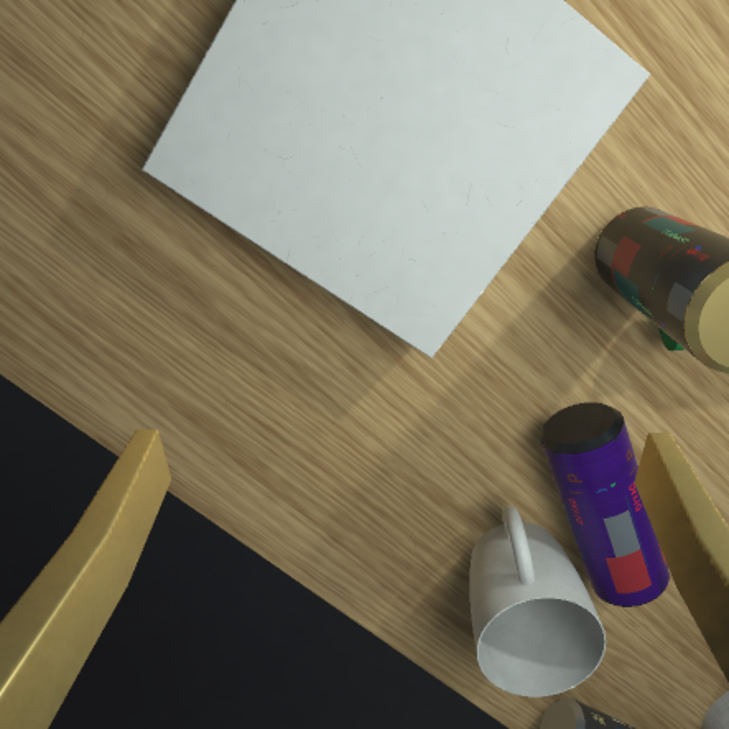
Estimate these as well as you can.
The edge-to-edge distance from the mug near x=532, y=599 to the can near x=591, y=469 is 7 millimetres.
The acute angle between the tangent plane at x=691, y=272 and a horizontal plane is 90°.
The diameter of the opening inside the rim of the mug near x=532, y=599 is 77 millimetres.
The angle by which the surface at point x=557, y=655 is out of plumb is 2°.
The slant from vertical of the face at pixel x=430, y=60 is 90°.
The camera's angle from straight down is 23°.
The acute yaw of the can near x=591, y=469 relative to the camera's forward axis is 25°.
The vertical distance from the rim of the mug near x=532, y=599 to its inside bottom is 81 millimetres.
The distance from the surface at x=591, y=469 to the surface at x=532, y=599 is 145 millimetres.
